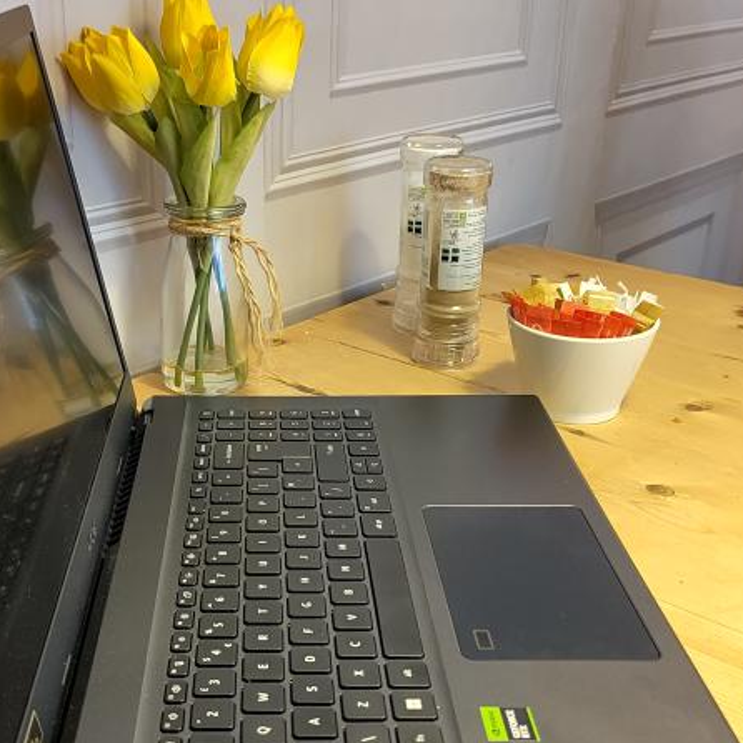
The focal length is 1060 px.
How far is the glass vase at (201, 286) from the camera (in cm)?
90.0
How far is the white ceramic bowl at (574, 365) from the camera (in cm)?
85.6
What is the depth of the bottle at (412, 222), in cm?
107.7
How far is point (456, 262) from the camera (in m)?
0.94
